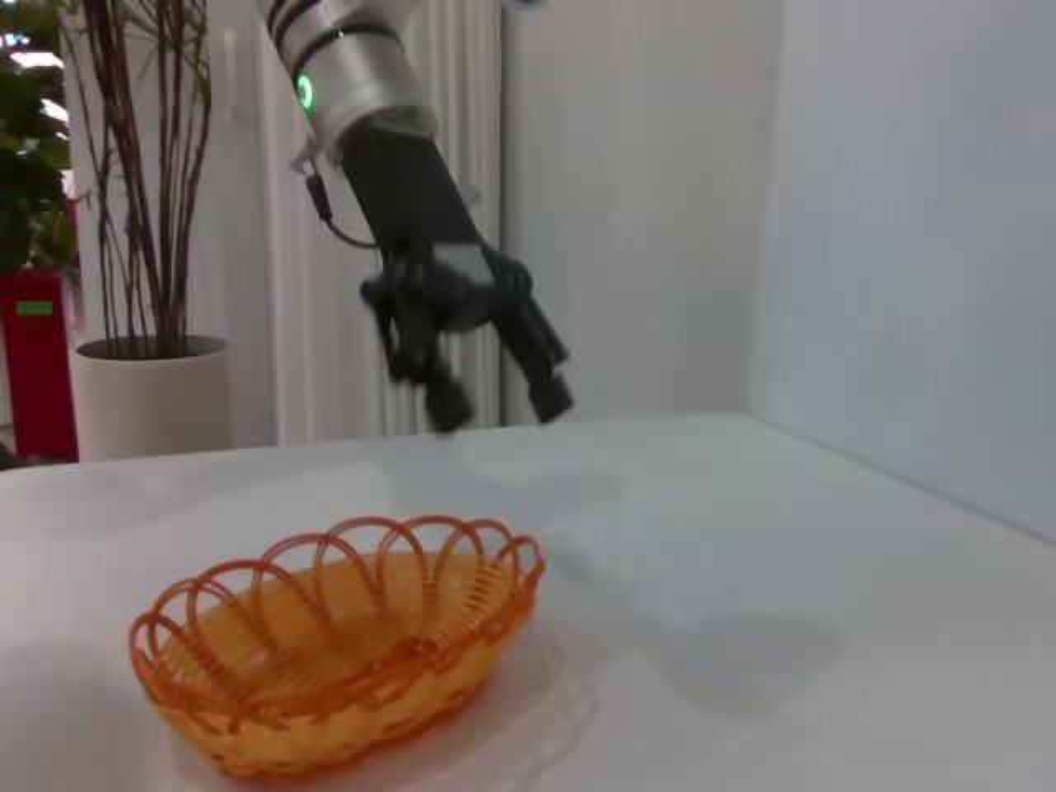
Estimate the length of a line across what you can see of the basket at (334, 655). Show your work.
Actual span ≈ 16.2 cm
Edges: (157, 712), (544, 564)
Span in the image = sqrt((544 - 157)^2 + (712 - 564)^2) = 414 px
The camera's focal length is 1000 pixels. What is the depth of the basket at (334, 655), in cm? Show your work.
Depth = focal length * actual span / span in the image = 1000 * 16.2 / 414 = 39.1 cm
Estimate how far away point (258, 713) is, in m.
0.311
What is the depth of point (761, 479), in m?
0.663
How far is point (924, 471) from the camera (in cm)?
64.9
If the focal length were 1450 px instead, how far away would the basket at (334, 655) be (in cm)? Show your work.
Depth = focal length * actual span / span in the image = 1450 * 16.2 / 414 = 56.7 cm
